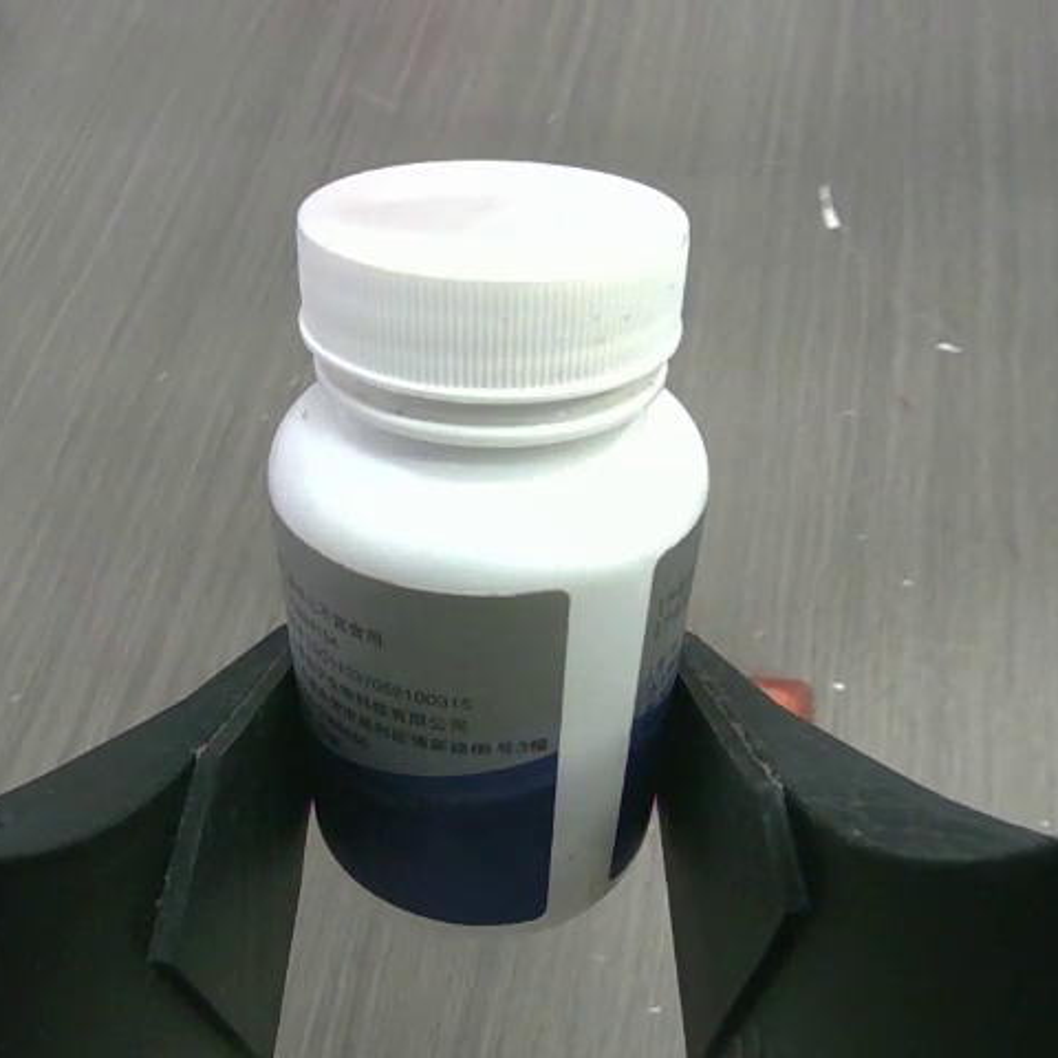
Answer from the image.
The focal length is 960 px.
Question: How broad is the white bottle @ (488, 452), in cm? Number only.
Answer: 4

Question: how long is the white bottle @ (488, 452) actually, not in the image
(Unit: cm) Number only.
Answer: 9

